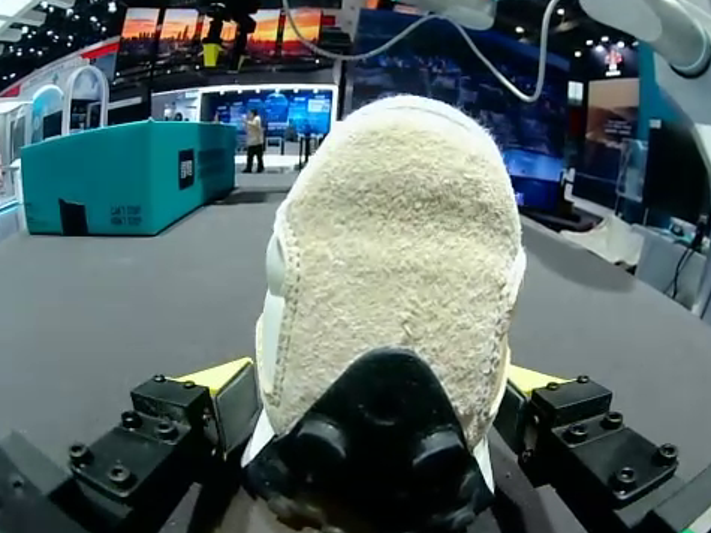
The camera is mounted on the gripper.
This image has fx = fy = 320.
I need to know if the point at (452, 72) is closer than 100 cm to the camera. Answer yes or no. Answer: No.
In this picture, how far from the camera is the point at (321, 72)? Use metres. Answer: About 5.206 m from the camera.
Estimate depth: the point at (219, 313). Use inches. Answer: Approximately 7.9 in.
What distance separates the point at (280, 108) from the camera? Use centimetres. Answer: Depth: 536.5 cm.
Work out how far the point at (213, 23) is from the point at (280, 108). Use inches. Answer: It's about 226.8 in.
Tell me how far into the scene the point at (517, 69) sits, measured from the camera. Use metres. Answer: About 2.051 m.
